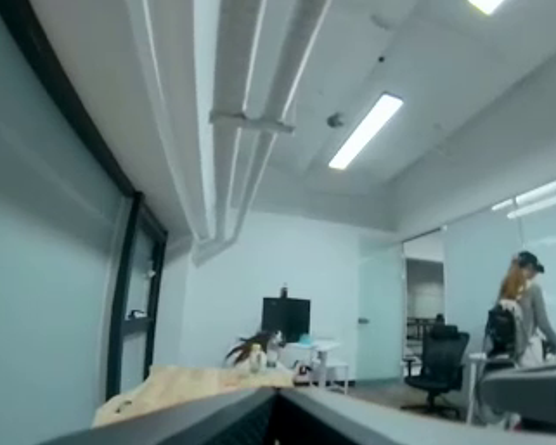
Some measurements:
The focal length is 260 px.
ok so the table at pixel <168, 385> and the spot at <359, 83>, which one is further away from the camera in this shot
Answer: spot at <359, 83>
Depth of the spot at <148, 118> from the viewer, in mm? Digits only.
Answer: 975
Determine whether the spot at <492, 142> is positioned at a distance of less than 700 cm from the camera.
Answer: yes
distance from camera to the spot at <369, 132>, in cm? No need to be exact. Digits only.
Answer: 266
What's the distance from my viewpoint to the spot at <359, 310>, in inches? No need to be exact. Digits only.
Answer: 149
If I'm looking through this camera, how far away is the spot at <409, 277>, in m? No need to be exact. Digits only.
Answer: 4.26
